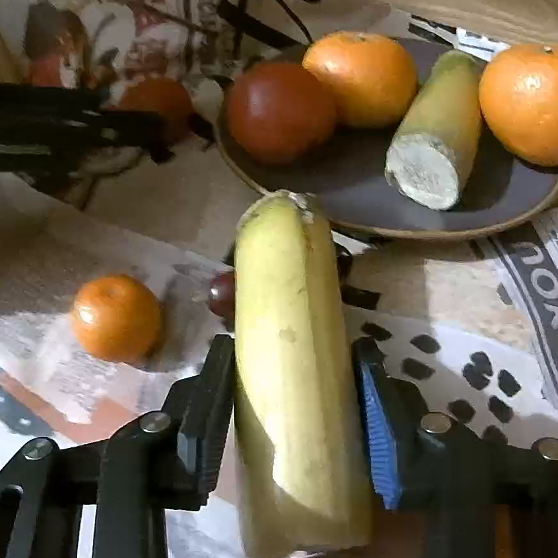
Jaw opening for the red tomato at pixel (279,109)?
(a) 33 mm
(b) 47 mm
b

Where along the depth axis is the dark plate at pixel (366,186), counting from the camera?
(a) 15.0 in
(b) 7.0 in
b

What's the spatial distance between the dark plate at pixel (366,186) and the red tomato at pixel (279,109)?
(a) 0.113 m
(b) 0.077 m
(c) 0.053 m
c

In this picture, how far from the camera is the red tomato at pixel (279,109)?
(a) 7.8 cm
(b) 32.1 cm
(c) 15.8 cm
c

